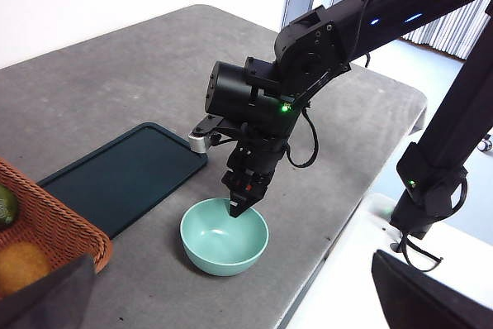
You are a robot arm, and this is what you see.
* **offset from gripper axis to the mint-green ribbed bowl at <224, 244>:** 0.017 m to the left, 0.219 m down
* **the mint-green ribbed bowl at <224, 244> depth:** 0.546 m
